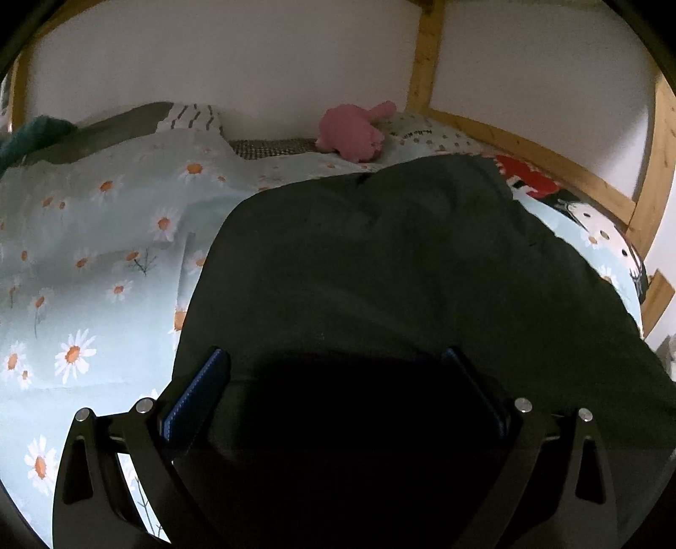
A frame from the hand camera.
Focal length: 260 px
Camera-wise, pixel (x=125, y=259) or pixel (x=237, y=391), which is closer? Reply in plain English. Of pixel (x=125, y=259) and pixel (x=237, y=391), the camera is closer to pixel (x=237, y=391).
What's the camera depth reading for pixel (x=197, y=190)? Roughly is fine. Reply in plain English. Pixel (x=197, y=190) appears at a camera distance of 333 millimetres.
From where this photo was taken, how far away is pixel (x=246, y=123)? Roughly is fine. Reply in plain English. Looking through the camera, pixel (x=246, y=123) is about 891 millimetres away.
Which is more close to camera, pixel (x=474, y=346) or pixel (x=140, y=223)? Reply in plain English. Of pixel (x=474, y=346) and pixel (x=140, y=223), the camera is closer to pixel (x=474, y=346).
